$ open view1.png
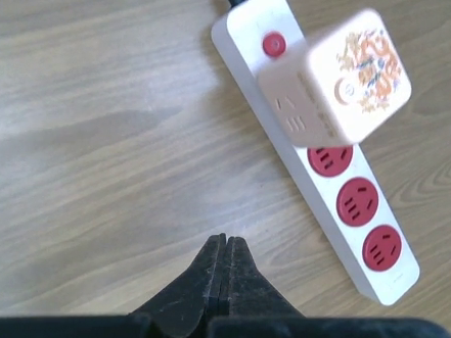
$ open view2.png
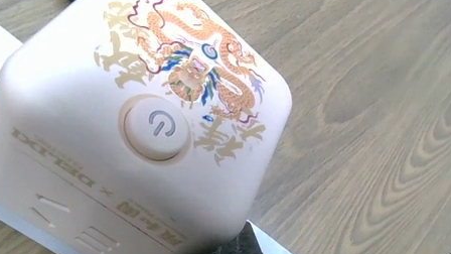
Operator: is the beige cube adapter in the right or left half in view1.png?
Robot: right
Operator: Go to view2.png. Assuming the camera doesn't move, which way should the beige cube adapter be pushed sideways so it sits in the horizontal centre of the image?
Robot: right
